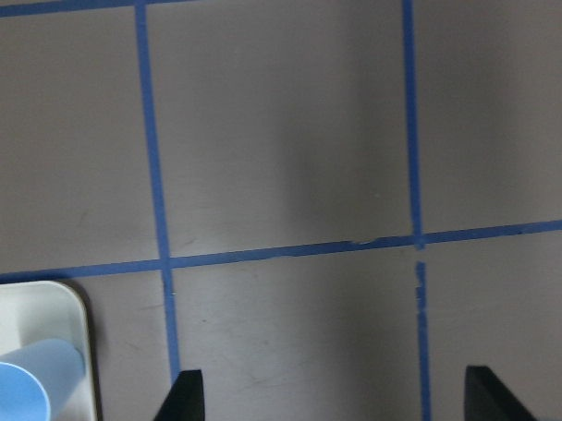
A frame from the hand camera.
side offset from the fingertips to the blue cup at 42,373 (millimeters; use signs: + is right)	-216
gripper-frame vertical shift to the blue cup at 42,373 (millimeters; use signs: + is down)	81
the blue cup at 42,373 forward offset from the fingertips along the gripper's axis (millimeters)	167
